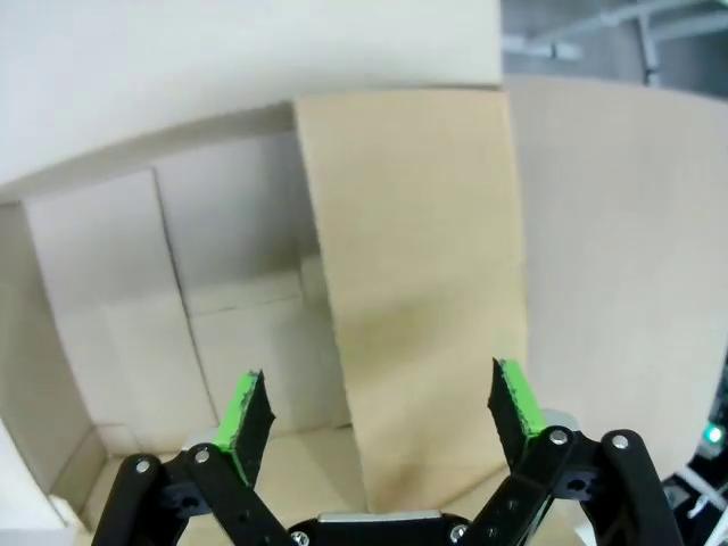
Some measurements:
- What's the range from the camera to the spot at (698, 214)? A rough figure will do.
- 15 inches
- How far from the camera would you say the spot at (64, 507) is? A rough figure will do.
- 8 inches
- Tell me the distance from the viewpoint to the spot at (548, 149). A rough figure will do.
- 13 inches
